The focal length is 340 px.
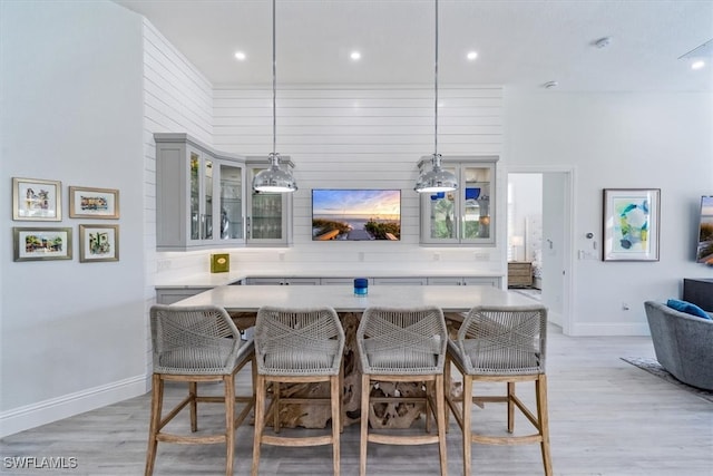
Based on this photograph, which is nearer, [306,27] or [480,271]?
[306,27]

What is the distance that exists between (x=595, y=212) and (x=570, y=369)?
2.39m

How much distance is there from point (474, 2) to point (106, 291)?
4.12 meters

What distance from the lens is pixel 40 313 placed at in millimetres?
2662

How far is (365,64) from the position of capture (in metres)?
4.02

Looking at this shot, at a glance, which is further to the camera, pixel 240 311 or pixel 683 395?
pixel 683 395

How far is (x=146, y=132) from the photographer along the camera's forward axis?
3.22 meters

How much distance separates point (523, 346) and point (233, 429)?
1.76 m

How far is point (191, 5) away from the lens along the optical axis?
3.00m

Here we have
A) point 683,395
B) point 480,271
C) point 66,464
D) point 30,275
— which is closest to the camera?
point 66,464

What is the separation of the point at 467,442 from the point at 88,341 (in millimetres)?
3103

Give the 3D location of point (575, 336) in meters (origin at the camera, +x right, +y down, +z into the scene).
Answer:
(3.13, 1.40, 4.81)

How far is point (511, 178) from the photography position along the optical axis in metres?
9.32

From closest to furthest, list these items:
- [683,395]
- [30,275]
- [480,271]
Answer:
[30,275], [683,395], [480,271]

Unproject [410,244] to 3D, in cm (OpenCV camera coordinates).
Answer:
(74, 9, 458)

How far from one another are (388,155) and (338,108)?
933 mm

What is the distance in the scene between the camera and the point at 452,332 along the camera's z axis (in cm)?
255

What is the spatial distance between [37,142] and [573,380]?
5.26 m

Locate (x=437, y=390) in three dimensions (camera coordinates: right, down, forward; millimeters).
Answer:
(476, 900, 1982)

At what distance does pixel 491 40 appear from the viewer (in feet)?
11.5

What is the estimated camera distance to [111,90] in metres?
2.99

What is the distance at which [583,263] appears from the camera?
15.9ft

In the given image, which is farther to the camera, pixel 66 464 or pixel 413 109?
pixel 413 109
